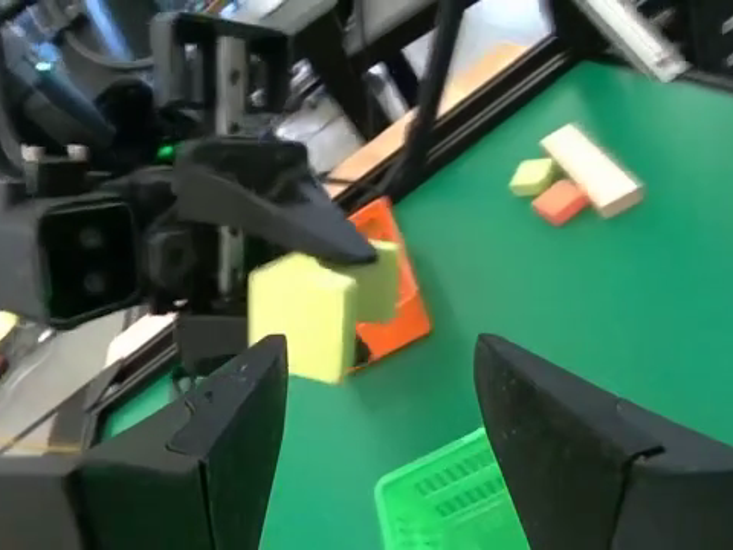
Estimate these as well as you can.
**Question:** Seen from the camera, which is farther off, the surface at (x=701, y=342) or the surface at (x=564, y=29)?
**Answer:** The surface at (x=564, y=29)

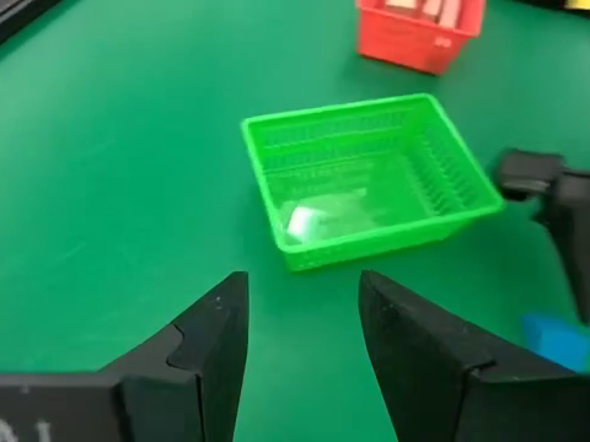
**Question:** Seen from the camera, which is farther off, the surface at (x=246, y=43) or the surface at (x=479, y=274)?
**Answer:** The surface at (x=246, y=43)

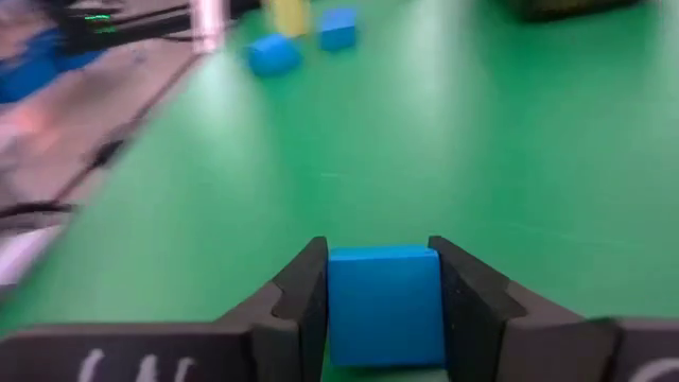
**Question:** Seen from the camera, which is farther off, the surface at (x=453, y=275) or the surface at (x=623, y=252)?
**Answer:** The surface at (x=623, y=252)

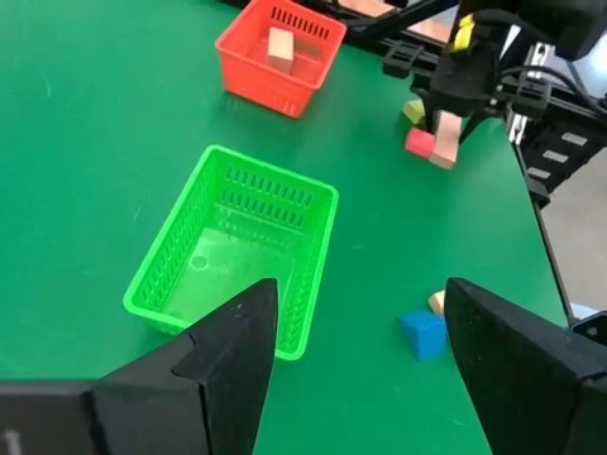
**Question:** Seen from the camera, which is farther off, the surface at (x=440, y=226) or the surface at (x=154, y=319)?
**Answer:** The surface at (x=440, y=226)

